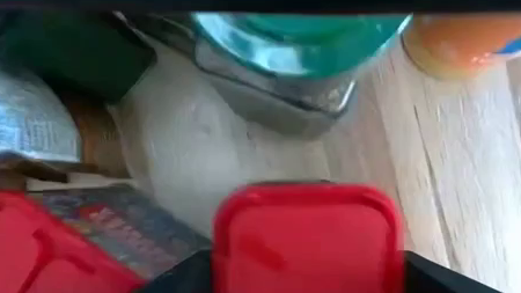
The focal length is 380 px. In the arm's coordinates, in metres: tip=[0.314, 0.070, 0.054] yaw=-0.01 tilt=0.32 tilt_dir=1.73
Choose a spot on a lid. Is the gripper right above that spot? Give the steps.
Lid: at (307, 242)
Where the gripper would land: (307, 265)
Offset right in the image ≈ -0.001 m
Offset up in the image ≈ 0.009 m
Image right, in the arm's axes = (cos(yaw), sin(yaw)) = (cos(-0.01), sin(-0.01)) = (1.000, -0.010)
Image up, in the arm's axes = (-sin(yaw), cos(yaw)) = (0.010, 1.000)
Move = offset right · image right + offset up · image up = -0.001 · (1.000, -0.010) + 0.009 · (0.010, 1.000) = (-0.001, 0.009) m
New position = tip + move = (0.314, 0.070) + (-0.001, 0.009) = (0.313, 0.079) m
Length of the move = √((-0.001)² + 0.009²) = 0.009 m
Lined up (within 0.02 m)? 0.009 < 0.02, so yes
